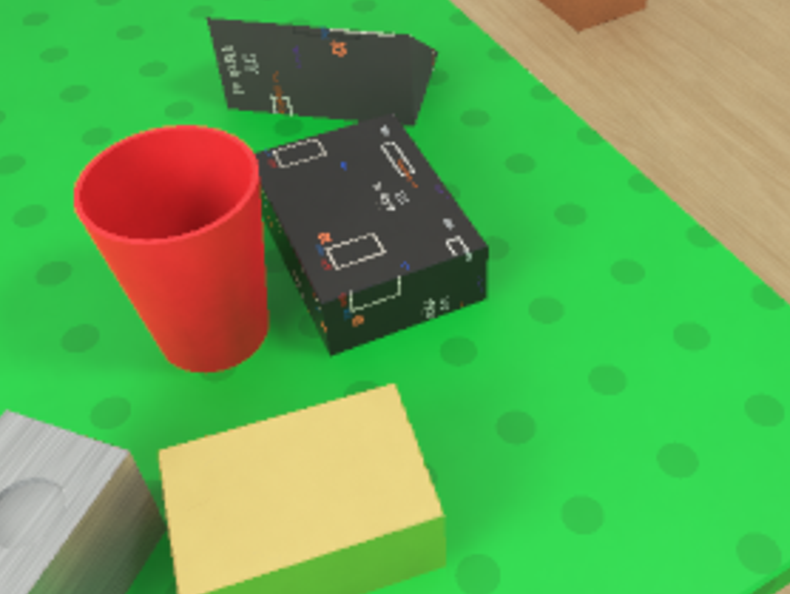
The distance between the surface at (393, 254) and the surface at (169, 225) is 0.120 metres.
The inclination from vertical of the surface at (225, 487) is 90 degrees.
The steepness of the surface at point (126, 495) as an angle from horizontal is 90 degrees.
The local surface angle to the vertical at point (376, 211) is 90 degrees.
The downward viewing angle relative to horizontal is 48 degrees.
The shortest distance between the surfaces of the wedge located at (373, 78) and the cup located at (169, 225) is 0.156 metres.
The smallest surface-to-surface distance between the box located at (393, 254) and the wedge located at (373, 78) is 0.043 metres.
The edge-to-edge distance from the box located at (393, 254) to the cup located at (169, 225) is 0.016 metres.
